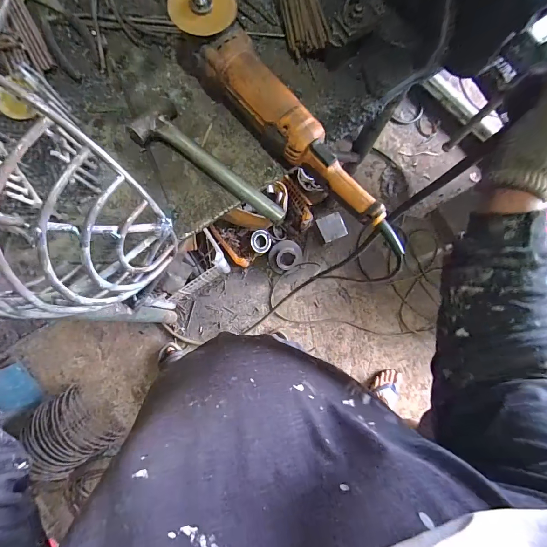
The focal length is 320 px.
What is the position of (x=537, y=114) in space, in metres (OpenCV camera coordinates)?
(0.223, -0.134, 0.276)

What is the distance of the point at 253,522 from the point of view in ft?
0.638

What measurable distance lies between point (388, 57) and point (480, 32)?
0.389 feet

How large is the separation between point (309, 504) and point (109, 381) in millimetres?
1258

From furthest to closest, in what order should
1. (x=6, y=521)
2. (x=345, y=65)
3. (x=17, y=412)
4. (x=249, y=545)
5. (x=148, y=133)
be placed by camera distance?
(x=17, y=412), (x=345, y=65), (x=148, y=133), (x=6, y=521), (x=249, y=545)

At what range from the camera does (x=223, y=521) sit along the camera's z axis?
195 mm

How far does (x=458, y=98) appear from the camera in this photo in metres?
1.405

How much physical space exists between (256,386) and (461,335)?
0.699ft

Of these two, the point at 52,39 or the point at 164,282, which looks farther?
the point at 164,282

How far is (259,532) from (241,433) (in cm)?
7.4

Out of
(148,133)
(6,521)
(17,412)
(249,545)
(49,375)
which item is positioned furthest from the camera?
(49,375)

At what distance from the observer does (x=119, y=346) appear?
1.271 meters

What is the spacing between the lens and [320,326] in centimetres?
130.9

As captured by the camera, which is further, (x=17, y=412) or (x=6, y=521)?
(x=17, y=412)

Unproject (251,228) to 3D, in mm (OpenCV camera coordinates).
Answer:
(-86, -172, 1238)

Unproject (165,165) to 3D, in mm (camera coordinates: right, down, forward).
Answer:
(-154, -153, 457)

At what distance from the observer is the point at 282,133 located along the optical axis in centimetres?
41.0

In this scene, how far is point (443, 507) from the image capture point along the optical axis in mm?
178

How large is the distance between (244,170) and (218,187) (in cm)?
4.5

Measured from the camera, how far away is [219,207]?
447 mm

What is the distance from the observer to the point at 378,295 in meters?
1.317

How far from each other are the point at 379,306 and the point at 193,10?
1.156 metres

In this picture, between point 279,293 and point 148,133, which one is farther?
point 279,293
